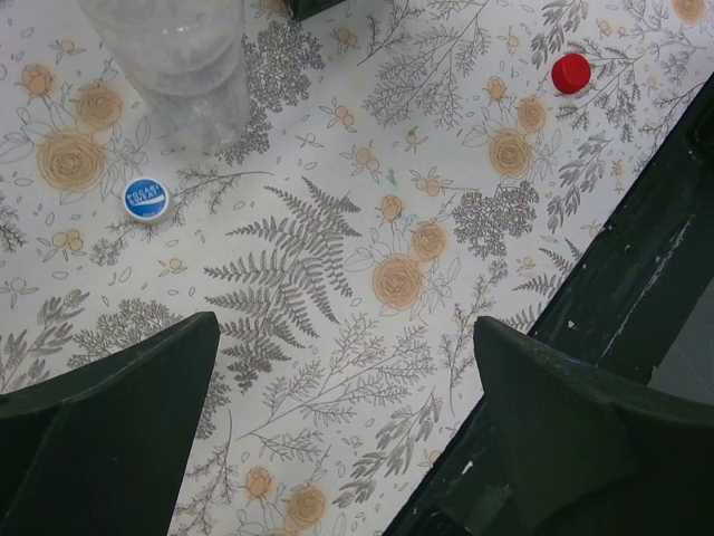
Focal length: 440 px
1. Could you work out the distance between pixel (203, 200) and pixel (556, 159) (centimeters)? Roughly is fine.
29
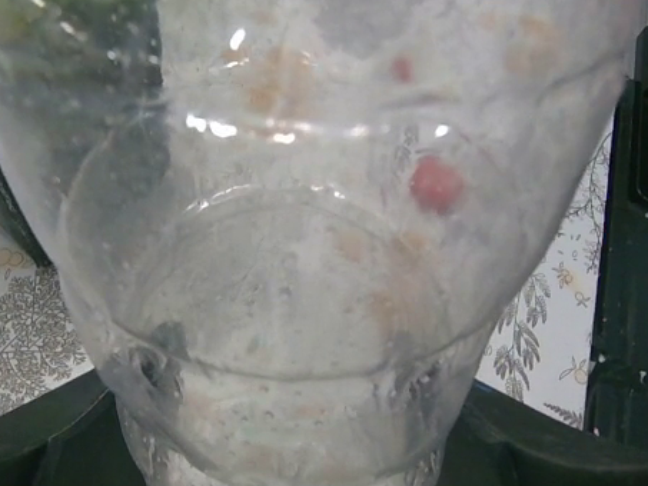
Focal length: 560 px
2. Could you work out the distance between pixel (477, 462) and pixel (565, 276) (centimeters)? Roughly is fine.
30
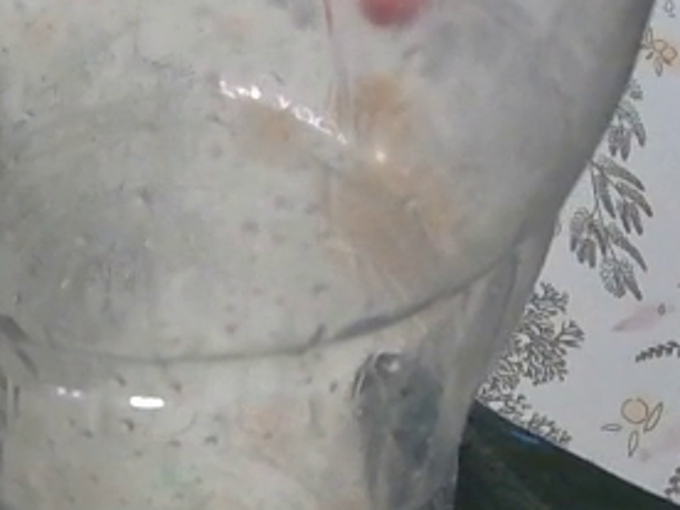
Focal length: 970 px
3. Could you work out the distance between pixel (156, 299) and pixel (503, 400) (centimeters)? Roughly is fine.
23
